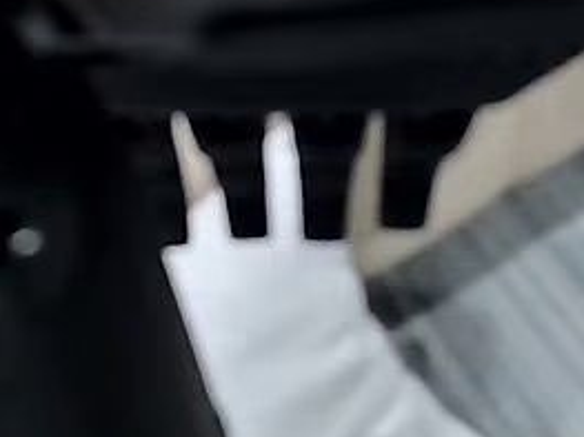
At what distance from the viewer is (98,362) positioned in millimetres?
77

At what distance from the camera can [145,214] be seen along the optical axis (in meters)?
0.084

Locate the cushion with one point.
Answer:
[343, 418]

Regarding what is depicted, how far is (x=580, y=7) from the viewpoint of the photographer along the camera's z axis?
62mm

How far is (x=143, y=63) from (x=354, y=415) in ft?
1.279

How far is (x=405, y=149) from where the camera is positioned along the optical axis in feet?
0.430

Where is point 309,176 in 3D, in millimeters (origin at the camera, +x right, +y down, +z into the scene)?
(4, -9, 143)

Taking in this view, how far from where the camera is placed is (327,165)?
140 mm

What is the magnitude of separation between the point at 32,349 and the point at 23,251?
0.011 m

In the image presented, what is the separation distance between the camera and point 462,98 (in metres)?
0.078

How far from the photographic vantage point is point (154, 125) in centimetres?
11.2

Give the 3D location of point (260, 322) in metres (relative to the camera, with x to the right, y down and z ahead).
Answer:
(-0.017, 0.057, 0.365)

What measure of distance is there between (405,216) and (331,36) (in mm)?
91

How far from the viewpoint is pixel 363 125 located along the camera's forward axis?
0.134 meters
